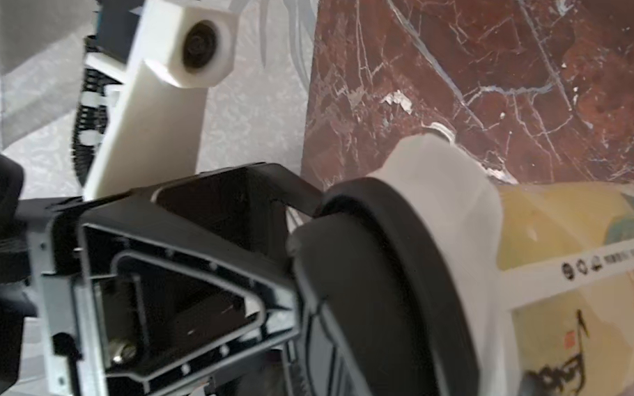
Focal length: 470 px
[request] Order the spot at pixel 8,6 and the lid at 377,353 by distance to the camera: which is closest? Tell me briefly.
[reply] The lid at 377,353 is nearer the lens.
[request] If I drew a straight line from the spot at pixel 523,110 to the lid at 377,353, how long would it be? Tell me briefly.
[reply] Looks like 23.1 cm.
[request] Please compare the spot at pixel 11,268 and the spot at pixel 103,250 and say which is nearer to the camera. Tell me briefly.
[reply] The spot at pixel 103,250, I think.
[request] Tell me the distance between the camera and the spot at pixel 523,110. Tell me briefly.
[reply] I'd say 28.4 cm.
